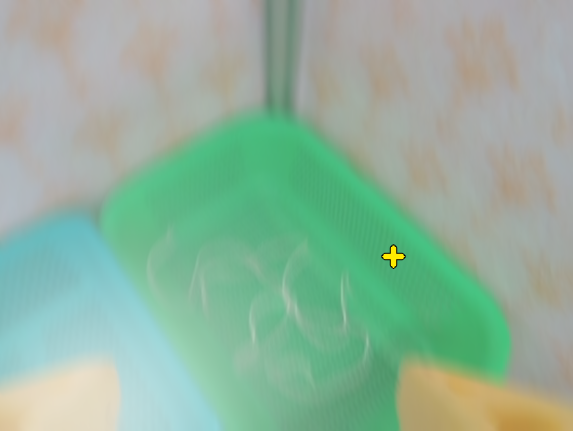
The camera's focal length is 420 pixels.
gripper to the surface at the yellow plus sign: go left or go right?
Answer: Right
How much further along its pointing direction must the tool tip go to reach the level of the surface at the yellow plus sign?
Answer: 12.6 inches
